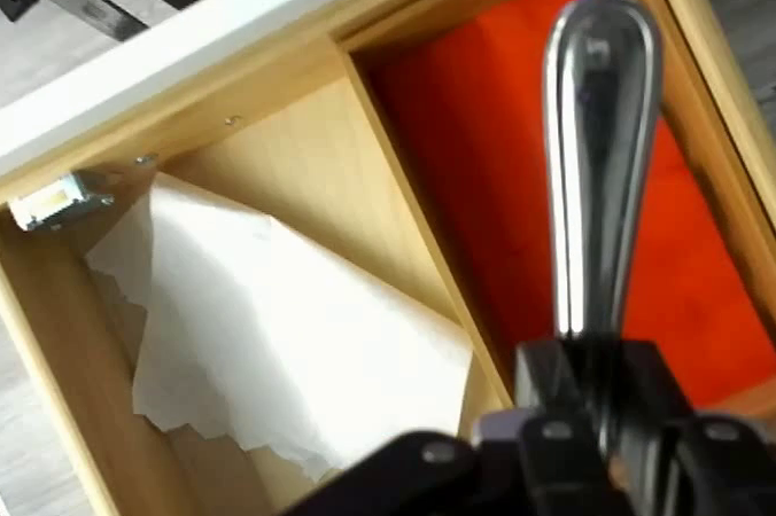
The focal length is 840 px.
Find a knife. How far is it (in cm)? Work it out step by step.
Pixel: (603, 159)
Edge pixels: (546, 164), (650, 164)
Size in the image = 650 - 546 = 104 px
True size ≈ 1.9 cm
Distance = focal length × true size / size in the image = 840 × 1.9 / 104 = 15.3 cm
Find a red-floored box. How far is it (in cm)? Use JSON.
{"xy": [465, 130], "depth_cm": 46.6}
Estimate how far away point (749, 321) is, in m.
0.446
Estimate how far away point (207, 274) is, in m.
0.491
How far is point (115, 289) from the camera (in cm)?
50.6
